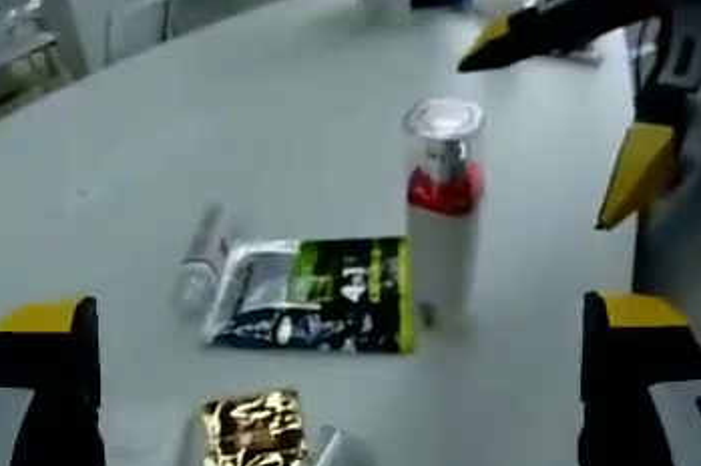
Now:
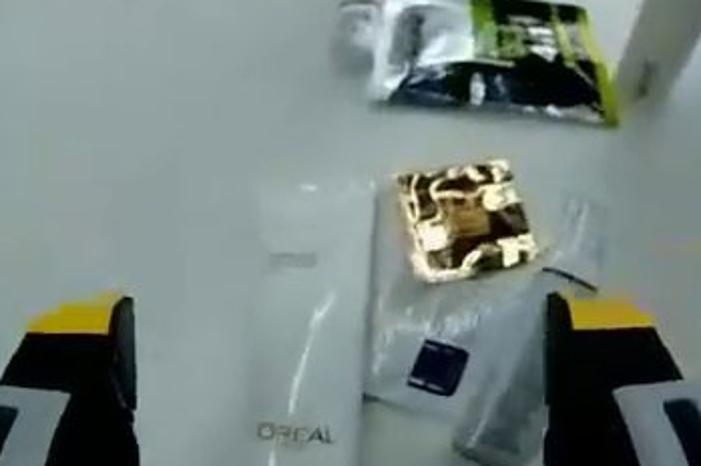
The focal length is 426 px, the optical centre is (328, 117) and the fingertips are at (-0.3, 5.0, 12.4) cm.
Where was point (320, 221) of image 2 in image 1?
[150, 430]
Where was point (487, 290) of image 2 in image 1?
out of view
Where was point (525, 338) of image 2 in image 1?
out of view
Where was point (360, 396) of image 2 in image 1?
out of view
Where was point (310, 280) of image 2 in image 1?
out of view
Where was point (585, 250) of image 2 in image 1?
out of view
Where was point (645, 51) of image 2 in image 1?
[419, 294]
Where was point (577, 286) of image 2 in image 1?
out of view
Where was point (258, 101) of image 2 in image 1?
[120, 337]
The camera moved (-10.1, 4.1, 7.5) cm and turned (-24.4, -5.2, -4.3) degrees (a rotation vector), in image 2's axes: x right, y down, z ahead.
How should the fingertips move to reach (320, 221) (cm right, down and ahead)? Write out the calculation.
Same point in image 1: (150, 430)
Lens distortion: too large to triangulate
Depth by eye ≈ 20.6 cm
Right of the camera = (x - centre x) × depth / focal length = (320 - 328) × 20.6 / 426 = -0.4 cm
Down from the camera = (y - centre y) × depth / focal length = (221 - 117) × 20.6 / 426 = 5.0 cm
From the fingertips = (right, down, depth) - fingertips = (-0.4, 5.0, 20.6) - (-0.3, 5.0, 12.4) = (-0.1, 0.0, 8.2) cm
Is that point where the fingertips would close? no
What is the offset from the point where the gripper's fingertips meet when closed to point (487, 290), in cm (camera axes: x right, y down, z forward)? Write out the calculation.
Same point in image 1: out of view, so can't triangulate
Depth by eye ≈ 17.0 cm
Right of the camera ≈ 7.1 cm
Down from the camera ≈ 7.7 cm
From the fingertips = (right, down, depth) - fingertips = (7.1, 7.7, 17.0) - (-0.3, 5.0, 12.4) = (7.4, 2.7, 4.6) cm
Is that point where the fingertips would close? no
